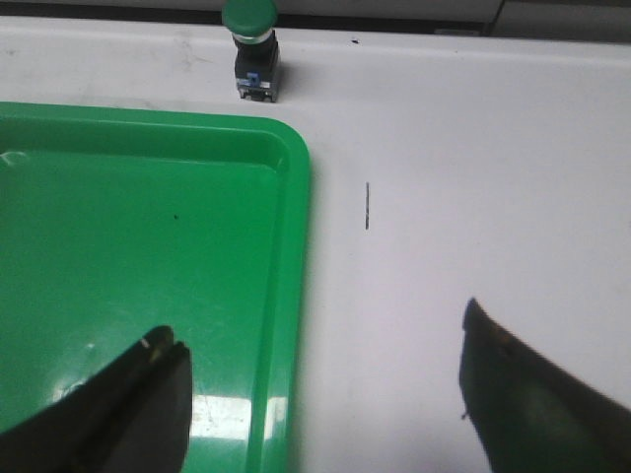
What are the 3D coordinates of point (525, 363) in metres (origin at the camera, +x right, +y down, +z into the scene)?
(0.038, 0.025, 0.089)

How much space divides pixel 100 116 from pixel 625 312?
1.242 feet

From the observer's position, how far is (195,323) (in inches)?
12.36

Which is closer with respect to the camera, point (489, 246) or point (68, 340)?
point (68, 340)

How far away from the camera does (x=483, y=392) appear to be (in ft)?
0.331

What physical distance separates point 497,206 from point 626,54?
190 mm

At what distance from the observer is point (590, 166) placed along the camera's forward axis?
1.193 feet

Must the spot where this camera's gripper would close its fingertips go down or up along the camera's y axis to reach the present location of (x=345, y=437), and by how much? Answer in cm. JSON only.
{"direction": "down", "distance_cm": 9.3}

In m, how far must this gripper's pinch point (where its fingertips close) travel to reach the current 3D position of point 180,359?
0.033

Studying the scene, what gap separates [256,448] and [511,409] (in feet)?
0.696

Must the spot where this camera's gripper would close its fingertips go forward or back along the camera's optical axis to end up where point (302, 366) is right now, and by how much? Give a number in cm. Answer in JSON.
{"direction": "forward", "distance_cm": 18.8}

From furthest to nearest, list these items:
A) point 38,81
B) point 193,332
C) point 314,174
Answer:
point 38,81, point 314,174, point 193,332

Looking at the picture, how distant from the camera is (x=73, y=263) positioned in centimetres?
33.1

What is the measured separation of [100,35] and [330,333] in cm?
31.8

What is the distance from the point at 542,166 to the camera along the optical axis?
0.364 m

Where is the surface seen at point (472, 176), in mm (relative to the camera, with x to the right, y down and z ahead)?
(118, -36, 360)

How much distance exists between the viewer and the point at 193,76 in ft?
1.310

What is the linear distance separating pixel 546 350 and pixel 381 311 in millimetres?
105

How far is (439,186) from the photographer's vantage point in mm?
357

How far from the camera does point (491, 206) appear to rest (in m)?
0.350

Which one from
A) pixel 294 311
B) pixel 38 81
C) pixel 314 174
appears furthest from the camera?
pixel 38 81

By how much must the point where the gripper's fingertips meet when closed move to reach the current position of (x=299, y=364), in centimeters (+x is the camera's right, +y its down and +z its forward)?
(-1.1, 5.5, 18.8)

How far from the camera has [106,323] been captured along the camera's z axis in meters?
0.314

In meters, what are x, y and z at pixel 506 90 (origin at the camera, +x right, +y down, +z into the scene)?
(0.155, -0.108, 0.393)

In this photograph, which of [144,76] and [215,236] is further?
[144,76]

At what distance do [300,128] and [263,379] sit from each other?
0.191 meters

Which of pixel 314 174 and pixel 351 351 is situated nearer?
pixel 351 351
